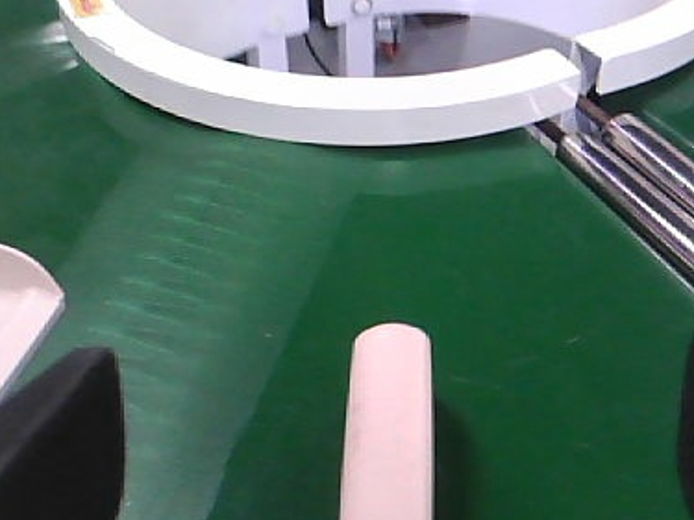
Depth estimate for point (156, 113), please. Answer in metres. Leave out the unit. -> 0.690
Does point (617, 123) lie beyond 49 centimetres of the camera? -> yep
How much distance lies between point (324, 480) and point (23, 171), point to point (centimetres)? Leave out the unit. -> 32.9
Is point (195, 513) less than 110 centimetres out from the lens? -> yep
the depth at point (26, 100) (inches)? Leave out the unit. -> 27.9
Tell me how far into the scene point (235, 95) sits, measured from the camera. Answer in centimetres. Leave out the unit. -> 64.5
